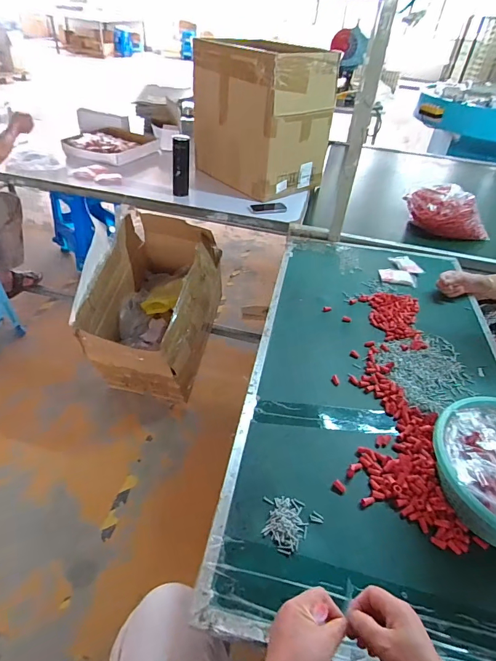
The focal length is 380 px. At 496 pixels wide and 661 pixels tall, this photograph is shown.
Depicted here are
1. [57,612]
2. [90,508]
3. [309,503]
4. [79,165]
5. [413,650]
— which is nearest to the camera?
[413,650]

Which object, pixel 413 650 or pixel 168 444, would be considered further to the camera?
pixel 168 444

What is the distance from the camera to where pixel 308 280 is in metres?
1.217

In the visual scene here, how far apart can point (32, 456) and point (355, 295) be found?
1.290 metres

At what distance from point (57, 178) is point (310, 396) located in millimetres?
1502

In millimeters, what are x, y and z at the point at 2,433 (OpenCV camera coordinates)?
(-941, 396, 1475)

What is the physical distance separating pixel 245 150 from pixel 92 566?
1.613 meters

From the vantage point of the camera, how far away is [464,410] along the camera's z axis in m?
0.706

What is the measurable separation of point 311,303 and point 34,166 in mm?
1422

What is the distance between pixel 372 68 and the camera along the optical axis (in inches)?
43.07

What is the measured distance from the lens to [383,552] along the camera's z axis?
1.970 feet

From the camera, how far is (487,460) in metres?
0.632

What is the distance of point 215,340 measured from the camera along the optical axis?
1896 millimetres

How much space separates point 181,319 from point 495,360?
97.9 cm

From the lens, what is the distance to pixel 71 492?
1.360 m

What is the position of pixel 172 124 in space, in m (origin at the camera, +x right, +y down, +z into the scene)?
(-0.400, -1.093, 2.041)

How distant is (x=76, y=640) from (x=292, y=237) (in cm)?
143.7

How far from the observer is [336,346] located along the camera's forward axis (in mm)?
971

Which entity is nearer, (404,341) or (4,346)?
(404,341)

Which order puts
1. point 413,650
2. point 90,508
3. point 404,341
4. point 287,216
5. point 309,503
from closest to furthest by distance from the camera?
point 413,650 < point 309,503 < point 404,341 < point 90,508 < point 287,216

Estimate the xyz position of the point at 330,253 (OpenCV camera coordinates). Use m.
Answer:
(0.284, -0.264, 1.327)

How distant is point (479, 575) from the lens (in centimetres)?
58.4

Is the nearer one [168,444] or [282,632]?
[282,632]
